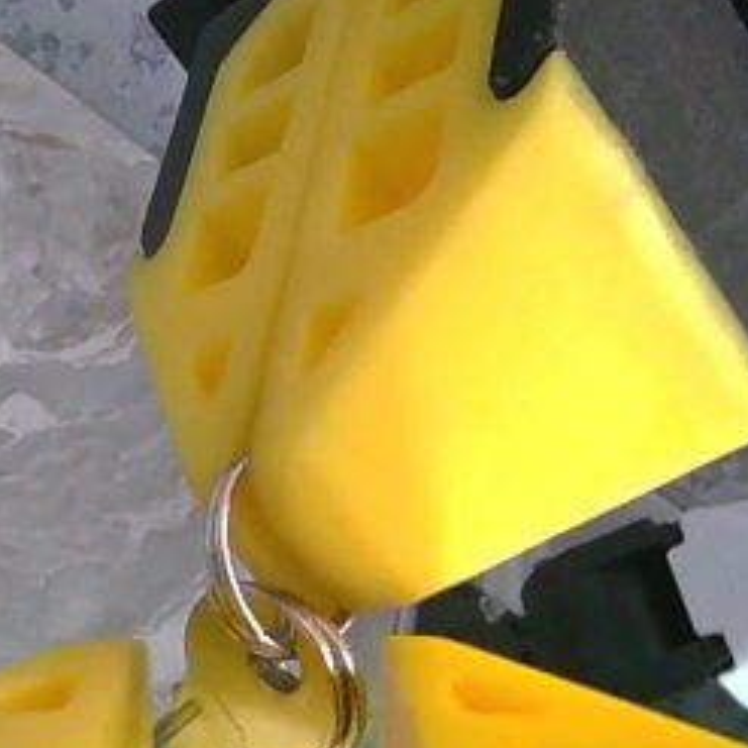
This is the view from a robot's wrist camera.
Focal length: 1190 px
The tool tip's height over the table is 29.9 cm.
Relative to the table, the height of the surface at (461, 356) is 33.0 cm.
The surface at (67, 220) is 0.0 cm above the table.
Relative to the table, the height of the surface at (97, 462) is 0.0 cm.
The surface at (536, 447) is 32.7 cm above the table.
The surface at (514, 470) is 32.5 cm above the table.
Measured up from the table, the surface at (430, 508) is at 32.0 cm.
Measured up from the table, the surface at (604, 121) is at 34.6 cm.
